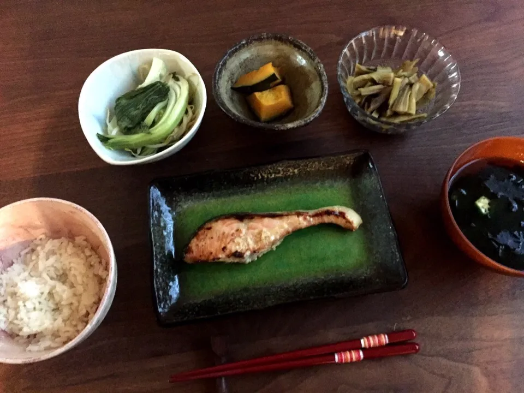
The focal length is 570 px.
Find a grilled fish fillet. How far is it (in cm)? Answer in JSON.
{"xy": [259, 232], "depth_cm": 49.1}
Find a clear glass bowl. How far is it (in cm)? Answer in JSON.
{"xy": [393, 57], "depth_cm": 57.0}
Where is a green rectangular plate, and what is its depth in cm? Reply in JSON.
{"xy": [289, 260], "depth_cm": 50.2}
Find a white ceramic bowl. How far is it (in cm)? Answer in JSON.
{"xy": [123, 83], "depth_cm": 52.8}
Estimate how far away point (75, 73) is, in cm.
56.4
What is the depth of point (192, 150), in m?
0.538
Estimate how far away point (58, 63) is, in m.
0.567
